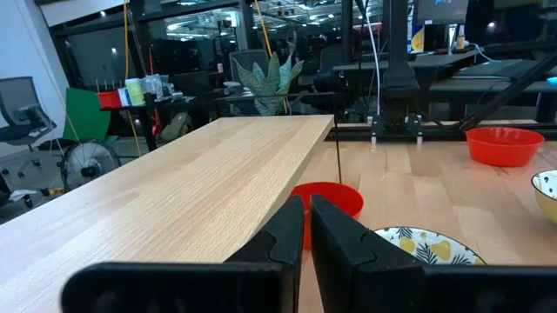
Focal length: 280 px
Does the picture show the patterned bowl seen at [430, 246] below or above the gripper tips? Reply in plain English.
The patterned bowl seen at [430, 246] appears below the gripper tips in the picture.
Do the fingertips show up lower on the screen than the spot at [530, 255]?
No.
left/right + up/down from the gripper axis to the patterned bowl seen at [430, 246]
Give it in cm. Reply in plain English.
Slide 14.6 cm to the right and 13.0 cm down.
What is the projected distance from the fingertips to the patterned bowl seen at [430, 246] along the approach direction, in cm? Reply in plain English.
14.8 cm along the approach axis.
